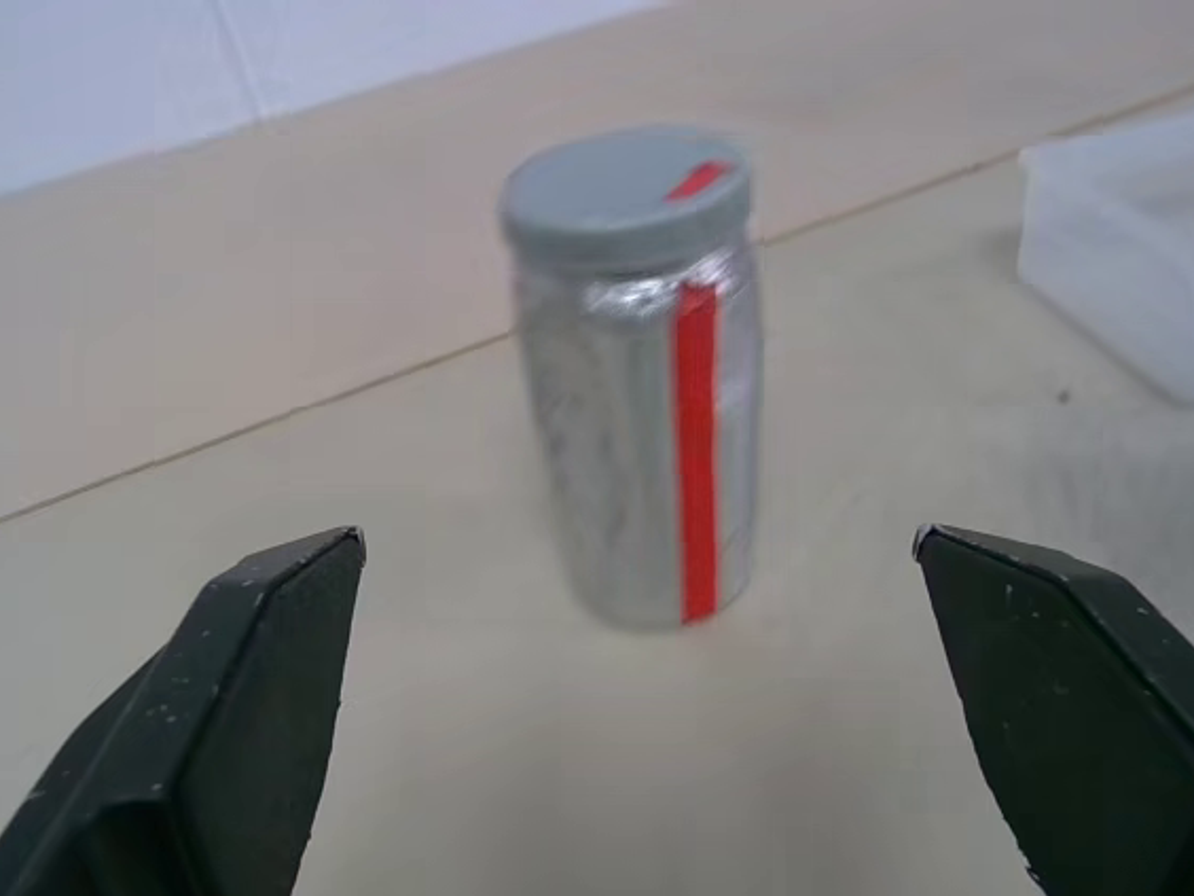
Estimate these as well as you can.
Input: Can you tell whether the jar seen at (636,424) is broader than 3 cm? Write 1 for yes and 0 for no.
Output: 1
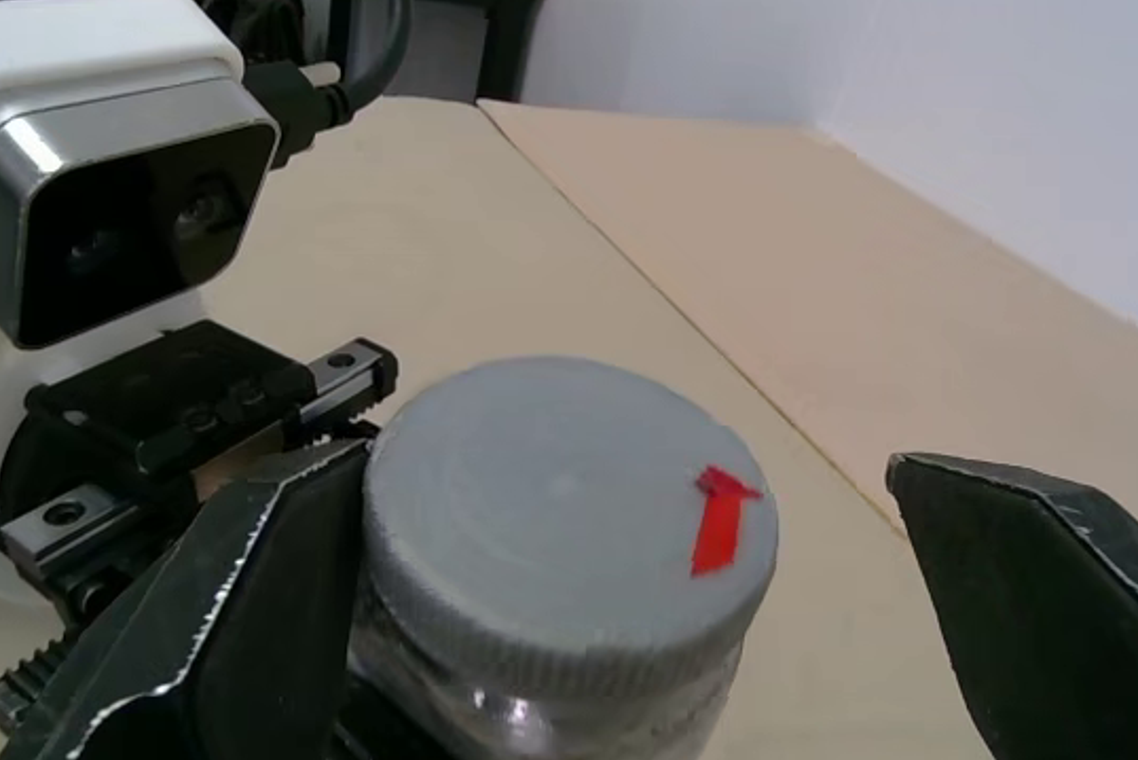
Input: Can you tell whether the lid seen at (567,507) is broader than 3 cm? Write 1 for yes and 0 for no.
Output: 1
